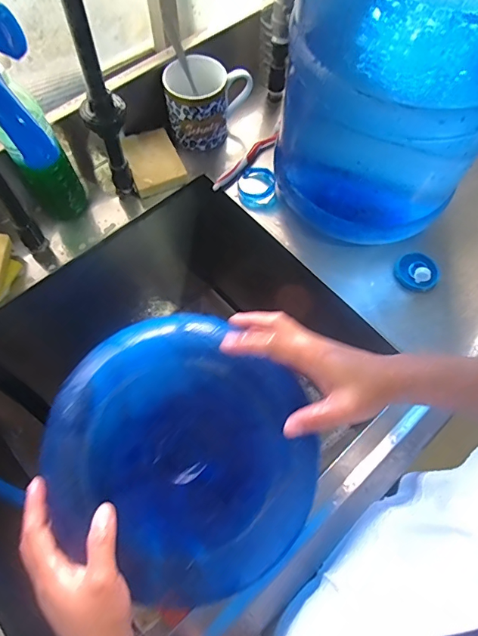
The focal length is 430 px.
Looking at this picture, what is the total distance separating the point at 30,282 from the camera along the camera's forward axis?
597 millimetres

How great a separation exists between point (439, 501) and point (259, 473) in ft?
0.489

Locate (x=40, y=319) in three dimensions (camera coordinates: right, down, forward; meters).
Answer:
(-0.404, 0.002, 0.875)

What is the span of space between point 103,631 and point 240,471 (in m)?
0.151

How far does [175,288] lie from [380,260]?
0.515 meters

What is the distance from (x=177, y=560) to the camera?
1.181 feet

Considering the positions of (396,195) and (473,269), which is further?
(473,269)

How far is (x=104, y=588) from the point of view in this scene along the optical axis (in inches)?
12.42

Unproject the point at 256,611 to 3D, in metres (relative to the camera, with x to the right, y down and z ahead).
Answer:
(0.021, 0.340, 0.498)

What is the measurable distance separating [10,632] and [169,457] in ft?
0.828

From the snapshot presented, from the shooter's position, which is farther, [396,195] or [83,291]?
[83,291]

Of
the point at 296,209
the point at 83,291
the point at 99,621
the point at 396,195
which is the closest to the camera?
the point at 99,621

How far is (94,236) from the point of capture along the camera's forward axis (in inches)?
24.14

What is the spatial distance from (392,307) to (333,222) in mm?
137

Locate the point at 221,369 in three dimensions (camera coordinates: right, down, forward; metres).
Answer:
(-0.016, 0.047, 0.387)

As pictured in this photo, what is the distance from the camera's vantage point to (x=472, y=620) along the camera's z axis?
0.197m

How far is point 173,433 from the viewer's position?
0.385m

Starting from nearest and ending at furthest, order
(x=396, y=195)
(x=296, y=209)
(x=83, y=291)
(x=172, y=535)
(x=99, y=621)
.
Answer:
(x=99, y=621), (x=172, y=535), (x=396, y=195), (x=296, y=209), (x=83, y=291)

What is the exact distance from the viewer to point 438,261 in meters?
0.602

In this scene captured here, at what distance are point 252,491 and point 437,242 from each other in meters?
0.450

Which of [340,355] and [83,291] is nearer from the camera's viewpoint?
[340,355]

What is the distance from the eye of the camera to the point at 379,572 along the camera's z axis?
29.2 cm

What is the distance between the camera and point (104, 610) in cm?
30.9
